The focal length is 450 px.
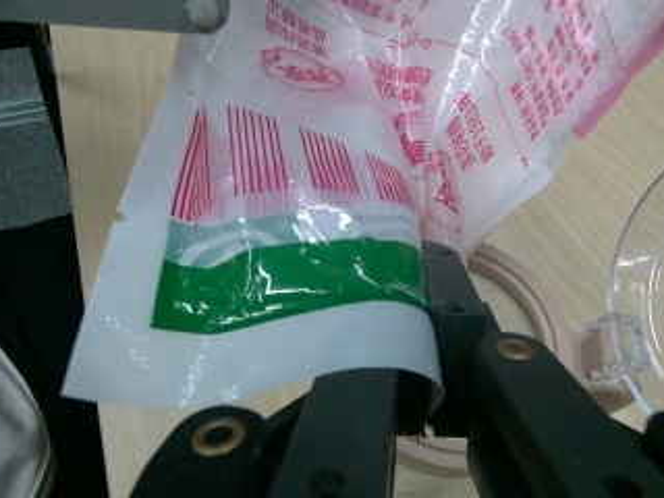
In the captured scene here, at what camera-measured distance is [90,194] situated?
0.953ft

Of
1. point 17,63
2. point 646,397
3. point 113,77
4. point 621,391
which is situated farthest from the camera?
point 17,63

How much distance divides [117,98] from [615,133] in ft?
1.222

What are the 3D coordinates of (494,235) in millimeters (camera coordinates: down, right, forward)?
(-8, 102, 275)

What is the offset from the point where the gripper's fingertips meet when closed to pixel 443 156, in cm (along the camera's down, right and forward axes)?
(-3.9, 2.1, 4.7)

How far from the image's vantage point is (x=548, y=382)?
64 millimetres

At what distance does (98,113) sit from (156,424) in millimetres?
224

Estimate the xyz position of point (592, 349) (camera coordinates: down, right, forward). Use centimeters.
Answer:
(3.3, 8.4, 13.8)

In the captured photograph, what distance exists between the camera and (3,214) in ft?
3.415

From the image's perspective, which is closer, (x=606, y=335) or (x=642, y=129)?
(x=606, y=335)

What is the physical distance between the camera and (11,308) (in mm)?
322

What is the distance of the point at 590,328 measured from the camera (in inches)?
5.51

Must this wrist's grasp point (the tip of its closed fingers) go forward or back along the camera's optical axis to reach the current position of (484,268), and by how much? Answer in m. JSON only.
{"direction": "forward", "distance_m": 0.049}

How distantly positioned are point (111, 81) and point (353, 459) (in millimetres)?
368

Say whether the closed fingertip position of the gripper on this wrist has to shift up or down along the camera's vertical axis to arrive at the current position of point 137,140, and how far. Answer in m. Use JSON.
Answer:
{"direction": "up", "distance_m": 0.080}

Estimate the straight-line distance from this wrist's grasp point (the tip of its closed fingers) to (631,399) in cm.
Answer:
10.0

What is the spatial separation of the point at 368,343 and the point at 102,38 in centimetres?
39.9

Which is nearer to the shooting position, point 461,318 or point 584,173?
point 461,318

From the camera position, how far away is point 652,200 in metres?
0.123

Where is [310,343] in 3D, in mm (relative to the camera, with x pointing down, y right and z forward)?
(16, -4, 79)

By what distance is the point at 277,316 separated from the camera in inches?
3.27

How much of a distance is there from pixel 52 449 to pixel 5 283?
12.5 centimetres

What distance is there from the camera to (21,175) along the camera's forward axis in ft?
3.602

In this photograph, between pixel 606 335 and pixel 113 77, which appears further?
pixel 113 77

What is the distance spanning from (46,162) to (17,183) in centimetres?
7.6

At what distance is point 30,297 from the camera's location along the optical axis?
328 millimetres

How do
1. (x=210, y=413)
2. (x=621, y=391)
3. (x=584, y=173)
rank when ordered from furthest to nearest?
(x=584, y=173), (x=621, y=391), (x=210, y=413)
